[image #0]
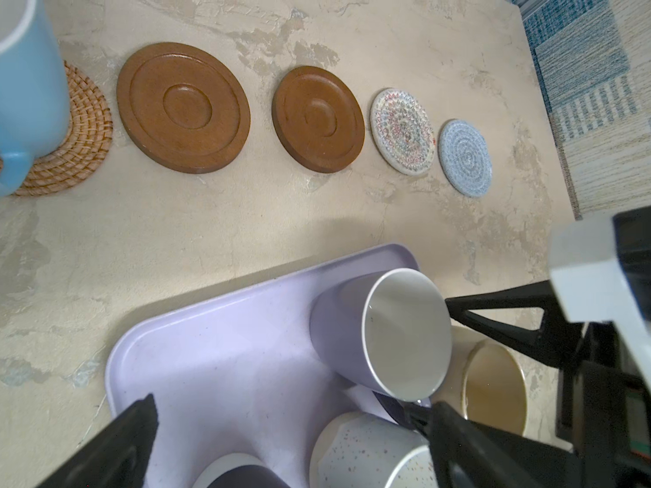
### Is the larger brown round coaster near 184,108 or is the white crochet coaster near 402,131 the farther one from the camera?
The white crochet coaster.

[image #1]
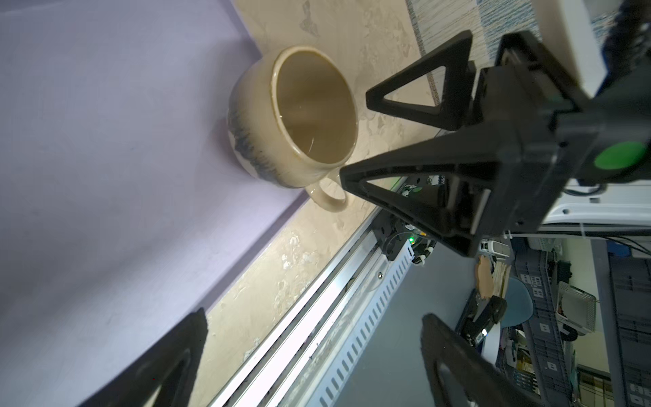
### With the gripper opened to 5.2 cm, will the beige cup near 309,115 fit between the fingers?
No.

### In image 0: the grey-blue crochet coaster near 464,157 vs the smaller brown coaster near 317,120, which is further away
The grey-blue crochet coaster.

